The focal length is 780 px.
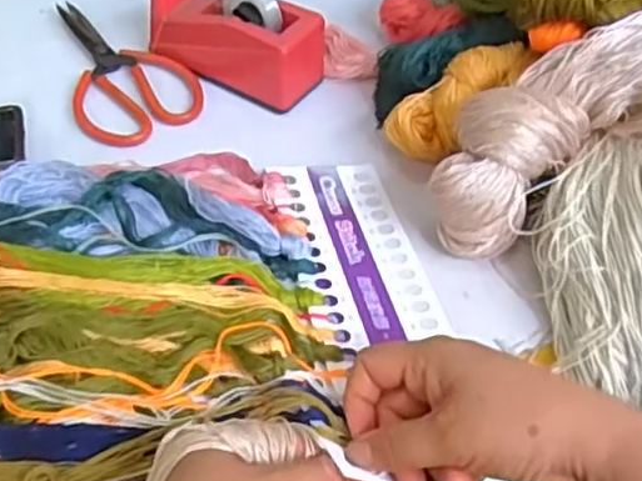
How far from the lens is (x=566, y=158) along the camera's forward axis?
1.649 feet

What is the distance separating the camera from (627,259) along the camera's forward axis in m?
0.469

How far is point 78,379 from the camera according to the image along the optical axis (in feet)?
1.434

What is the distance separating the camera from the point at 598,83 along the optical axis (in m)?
0.484

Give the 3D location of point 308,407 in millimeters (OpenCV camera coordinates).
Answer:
(-7, 90, 433)

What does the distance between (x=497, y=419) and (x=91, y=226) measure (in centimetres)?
26.8

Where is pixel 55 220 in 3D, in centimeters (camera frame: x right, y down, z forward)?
(-16.6, -1.2, 48.0)

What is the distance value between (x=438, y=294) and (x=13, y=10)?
1.587ft

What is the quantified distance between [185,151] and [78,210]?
0.122 meters

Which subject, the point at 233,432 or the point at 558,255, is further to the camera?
the point at 558,255

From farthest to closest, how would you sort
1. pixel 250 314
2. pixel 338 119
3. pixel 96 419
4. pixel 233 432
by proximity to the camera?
pixel 338 119 → pixel 250 314 → pixel 96 419 → pixel 233 432

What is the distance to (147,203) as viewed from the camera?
508 millimetres

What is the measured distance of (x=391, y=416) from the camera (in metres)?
0.429

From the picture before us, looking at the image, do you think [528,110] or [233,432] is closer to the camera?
[233,432]

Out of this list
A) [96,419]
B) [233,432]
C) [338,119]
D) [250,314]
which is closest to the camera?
[233,432]

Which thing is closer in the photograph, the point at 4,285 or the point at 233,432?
the point at 233,432

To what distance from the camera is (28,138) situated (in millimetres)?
597

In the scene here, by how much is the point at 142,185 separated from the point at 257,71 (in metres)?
0.147

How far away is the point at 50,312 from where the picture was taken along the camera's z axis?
44.6 centimetres

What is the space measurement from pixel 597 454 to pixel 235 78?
1.288 feet

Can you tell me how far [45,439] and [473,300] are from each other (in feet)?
0.891

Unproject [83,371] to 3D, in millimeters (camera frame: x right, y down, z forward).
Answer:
(-134, 74, 439)

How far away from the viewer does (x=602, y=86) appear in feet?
1.589
